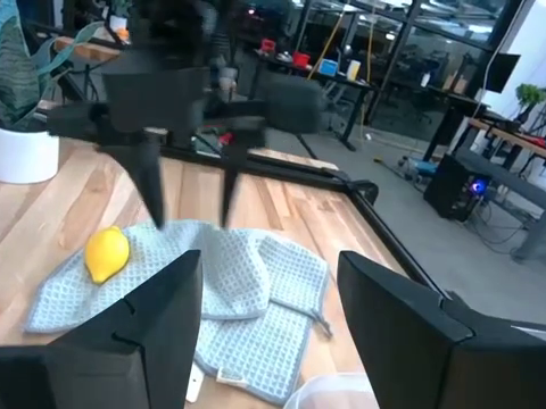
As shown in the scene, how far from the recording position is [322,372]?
36.9 centimetres

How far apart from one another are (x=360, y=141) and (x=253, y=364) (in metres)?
5.044

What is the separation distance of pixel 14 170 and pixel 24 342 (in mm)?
277

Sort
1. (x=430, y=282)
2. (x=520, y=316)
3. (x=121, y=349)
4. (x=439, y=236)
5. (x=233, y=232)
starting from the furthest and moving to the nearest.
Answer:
(x=439, y=236) → (x=520, y=316) → (x=430, y=282) → (x=233, y=232) → (x=121, y=349)

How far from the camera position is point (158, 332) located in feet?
0.205

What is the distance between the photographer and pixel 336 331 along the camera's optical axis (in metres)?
0.425

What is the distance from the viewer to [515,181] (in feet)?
10.787

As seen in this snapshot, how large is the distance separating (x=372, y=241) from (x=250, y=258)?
0.300 m

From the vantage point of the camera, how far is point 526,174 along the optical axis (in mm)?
3448

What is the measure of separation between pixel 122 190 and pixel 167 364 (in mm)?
526

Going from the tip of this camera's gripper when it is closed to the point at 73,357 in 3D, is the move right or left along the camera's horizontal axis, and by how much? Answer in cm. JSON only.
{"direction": "left", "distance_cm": 2.2}

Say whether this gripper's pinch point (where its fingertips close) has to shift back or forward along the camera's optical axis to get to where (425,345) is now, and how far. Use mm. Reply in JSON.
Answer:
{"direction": "back", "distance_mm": 41}

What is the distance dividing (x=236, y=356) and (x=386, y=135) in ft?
15.638

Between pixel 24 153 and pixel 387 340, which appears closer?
pixel 387 340

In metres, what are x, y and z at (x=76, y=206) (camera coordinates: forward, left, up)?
(0.476, 0.262, -0.002)

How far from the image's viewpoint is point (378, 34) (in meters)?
4.164

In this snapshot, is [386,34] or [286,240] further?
[386,34]

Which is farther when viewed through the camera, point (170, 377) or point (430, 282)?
point (430, 282)

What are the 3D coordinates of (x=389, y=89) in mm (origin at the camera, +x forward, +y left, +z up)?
(4469, -1360, 1358)

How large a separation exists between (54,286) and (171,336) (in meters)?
0.330

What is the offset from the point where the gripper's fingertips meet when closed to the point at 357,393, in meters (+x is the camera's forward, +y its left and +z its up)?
(0.203, -0.068, -0.139)

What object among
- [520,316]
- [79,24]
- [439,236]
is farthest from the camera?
[439,236]

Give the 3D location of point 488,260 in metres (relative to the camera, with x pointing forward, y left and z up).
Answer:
(3.033, -1.683, -0.442)

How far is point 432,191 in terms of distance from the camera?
3.757 metres

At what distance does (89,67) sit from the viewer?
4.916 ft

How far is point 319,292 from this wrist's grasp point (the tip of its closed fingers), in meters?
0.374

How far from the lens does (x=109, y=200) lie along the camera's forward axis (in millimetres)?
512
